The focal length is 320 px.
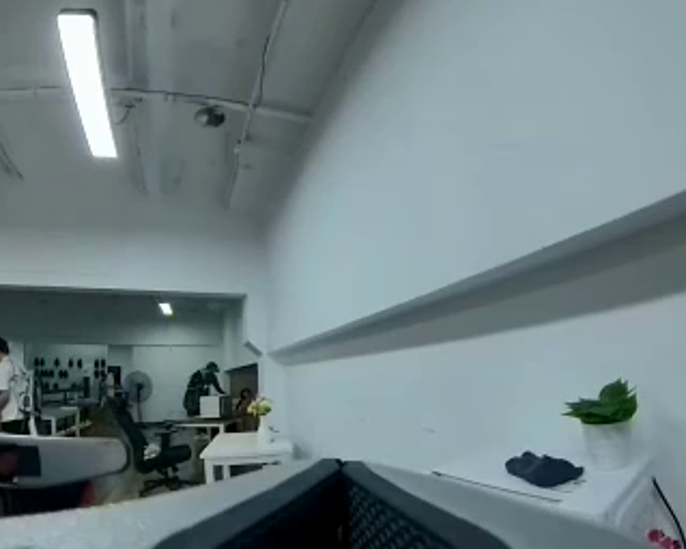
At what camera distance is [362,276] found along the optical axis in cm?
143.7

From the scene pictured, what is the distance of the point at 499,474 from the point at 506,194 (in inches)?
25.73

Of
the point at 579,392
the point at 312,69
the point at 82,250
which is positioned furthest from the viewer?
the point at 82,250

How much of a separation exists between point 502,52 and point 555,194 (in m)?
0.447

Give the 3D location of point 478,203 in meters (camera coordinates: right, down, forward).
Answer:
(0.363, -0.195, 0.834)

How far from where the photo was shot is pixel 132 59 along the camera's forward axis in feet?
5.538

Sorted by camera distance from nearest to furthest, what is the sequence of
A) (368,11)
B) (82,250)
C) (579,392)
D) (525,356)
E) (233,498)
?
(233,498), (579,392), (525,356), (368,11), (82,250)

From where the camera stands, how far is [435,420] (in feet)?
3.782

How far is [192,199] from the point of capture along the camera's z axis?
135.55 inches

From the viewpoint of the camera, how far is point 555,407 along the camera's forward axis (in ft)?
2.370

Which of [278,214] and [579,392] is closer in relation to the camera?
[579,392]

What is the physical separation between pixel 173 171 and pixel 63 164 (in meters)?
1.192

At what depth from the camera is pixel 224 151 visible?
2820 millimetres

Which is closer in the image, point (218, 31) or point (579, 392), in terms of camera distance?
point (579, 392)

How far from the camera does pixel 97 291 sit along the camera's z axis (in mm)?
2889

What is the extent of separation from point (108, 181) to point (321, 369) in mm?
3076

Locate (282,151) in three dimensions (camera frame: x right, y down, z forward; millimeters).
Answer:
(-510, -1048, 2690)

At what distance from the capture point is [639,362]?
0.547m

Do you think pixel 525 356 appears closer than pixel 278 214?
Yes

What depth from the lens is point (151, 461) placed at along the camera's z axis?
2877mm

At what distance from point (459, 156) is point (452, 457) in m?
1.029

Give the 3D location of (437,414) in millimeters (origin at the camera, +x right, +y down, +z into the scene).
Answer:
(363, 531, 1142)

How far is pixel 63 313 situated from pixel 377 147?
5.260 metres
